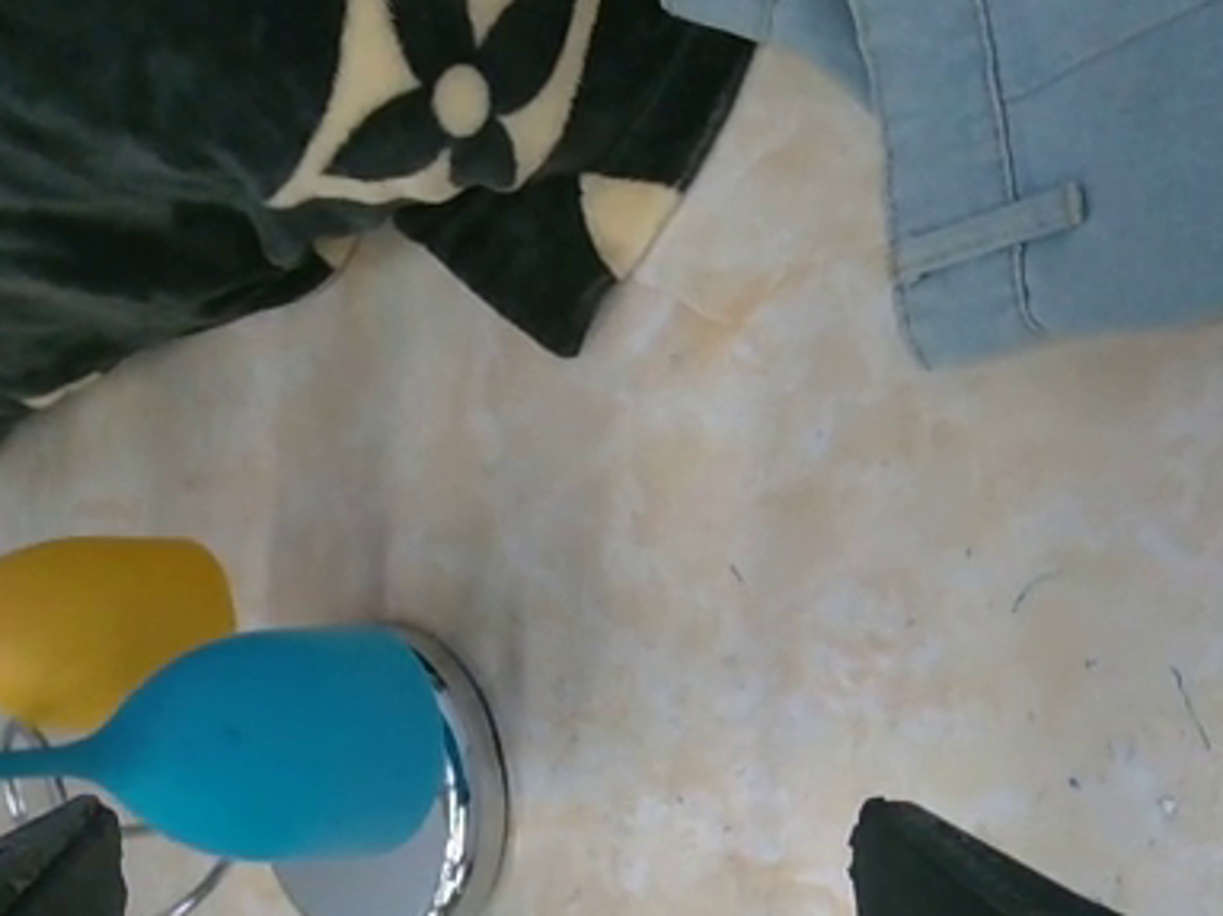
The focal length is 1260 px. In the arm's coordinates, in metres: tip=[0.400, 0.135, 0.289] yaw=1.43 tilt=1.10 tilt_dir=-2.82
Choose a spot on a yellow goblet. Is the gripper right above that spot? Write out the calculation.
Yellow goblet: at (62, 623)
Going straight down, the gripper lands at: (1134, 760)
Error right in the picture ≈ -0.329 m
Error up in the picture ≈ 0.046 m
Picture right, in the arm's axes = (cos(yaw), sin(yaw)) = (cos(1.43), sin(1.43)) = (0.140, 0.990)
Picture up, in the arm's axes = (-sin(yaw), cos(yaw)) = (-0.990, 0.140)
Move = error right × picture right + error up × picture up = -0.329 × (0.140, 0.990) + 0.046 × (-0.990, 0.140) = (-0.092, -0.319) m
Target = tip + move = (0.400, 0.135) + (-0.092, -0.319) = (0.308, -0.184) m
Distance to move = √((-0.092)² + (-0.319)²) = 0.332 m
Lined up (within 0.02 m)? 0.332 ≥ 0.02, so no
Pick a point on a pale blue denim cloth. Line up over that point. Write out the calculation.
Pale blue denim cloth: at (1176, 97)
Going straight down, the gripper lands at: (1134, 760)
Error right in the picture ≈ 0.024 m
Error up in the picture ≈ 0.174 m
Picture right, in the arm's axes = (cos(yaw), sin(yaw)) = (cos(1.43), sin(1.43)) = (0.140, 0.990)
Picture up, in the arm's axes = (-sin(yaw), cos(yaw)) = (-0.990, 0.140)
Move = error right × picture right + error up × picture up = 0.024 × (0.140, 0.990) + 0.174 × (-0.990, 0.140) = (-0.169, 0.048) m
Target = tip + move = (0.400, 0.135) + (-0.169, 0.048) = (0.231, 0.183) m
Distance to move = √((-0.169)² + 0.048²) = 0.176 m
Lined up already (within 0.02 m)? 0.176 ≥ 0.02, so no
